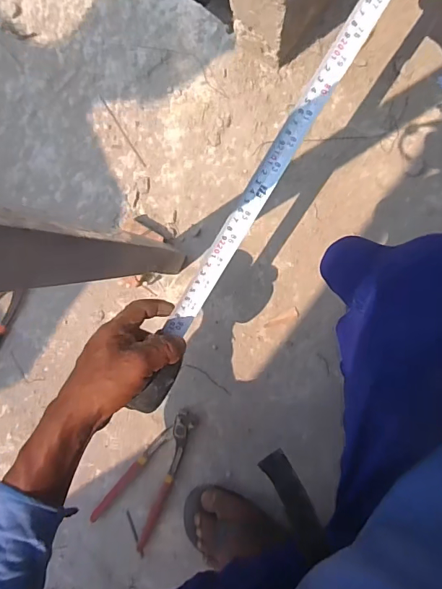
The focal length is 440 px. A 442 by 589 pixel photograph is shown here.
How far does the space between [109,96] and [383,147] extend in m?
0.387

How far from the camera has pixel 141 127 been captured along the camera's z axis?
24.12 inches

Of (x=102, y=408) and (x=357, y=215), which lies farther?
(x=357, y=215)

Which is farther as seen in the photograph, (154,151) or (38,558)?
(154,151)

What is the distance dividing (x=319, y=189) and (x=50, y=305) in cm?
41.8

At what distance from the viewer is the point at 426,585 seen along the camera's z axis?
0.706 feet

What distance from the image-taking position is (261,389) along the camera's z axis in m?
0.630

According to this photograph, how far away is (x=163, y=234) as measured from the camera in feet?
2.001

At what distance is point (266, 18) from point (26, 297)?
478 mm

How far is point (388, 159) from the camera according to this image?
59.4 centimetres

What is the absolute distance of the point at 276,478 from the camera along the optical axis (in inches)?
14.39

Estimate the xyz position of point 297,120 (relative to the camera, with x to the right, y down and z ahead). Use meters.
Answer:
(0.067, -0.151, 0.379)

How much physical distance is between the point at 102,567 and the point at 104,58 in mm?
742

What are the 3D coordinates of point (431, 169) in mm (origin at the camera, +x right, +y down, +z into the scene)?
(285, -169, 591)

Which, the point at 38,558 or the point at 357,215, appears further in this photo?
the point at 357,215

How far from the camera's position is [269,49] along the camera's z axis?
553mm

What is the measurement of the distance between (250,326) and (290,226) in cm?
15.3

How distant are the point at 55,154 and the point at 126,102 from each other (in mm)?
125

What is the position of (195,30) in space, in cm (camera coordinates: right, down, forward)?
(-3.5, -36.3, 59.9)

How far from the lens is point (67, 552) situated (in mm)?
643

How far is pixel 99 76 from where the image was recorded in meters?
0.615
